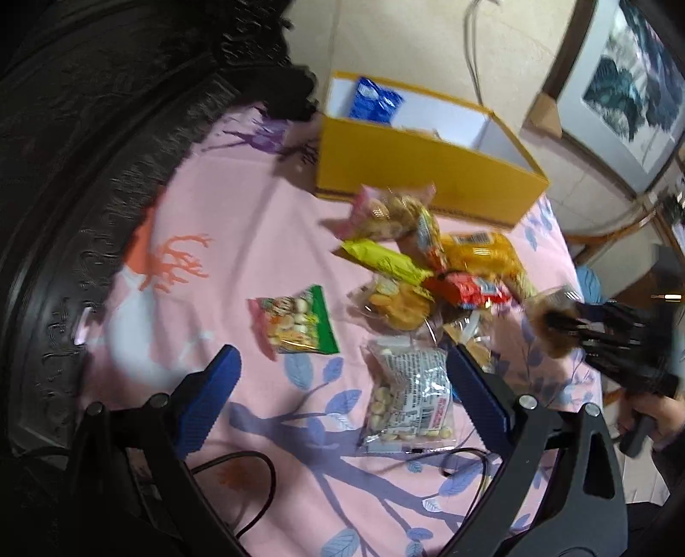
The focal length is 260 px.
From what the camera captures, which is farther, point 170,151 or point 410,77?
point 410,77

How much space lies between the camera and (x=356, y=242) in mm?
296

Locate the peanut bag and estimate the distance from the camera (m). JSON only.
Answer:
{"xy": [411, 399], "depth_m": 0.196}

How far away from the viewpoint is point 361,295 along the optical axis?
27.7 cm

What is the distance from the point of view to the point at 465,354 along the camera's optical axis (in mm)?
96

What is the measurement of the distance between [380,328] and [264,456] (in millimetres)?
168

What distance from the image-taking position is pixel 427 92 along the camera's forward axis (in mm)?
383

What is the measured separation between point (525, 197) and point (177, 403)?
0.425 meters

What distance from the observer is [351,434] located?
0.665 feet

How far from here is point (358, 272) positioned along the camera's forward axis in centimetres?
29.2

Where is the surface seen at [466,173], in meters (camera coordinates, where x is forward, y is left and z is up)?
(0.284, -0.154, 0.124)

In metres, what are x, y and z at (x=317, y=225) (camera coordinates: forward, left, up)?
(0.318, 0.031, 0.058)

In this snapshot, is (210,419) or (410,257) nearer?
(210,419)

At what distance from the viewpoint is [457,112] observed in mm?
406

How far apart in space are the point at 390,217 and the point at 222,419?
0.260 meters

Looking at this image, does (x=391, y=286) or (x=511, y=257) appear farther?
(x=511, y=257)

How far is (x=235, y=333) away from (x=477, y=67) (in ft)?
2.099

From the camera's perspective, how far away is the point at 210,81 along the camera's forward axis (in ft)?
1.106
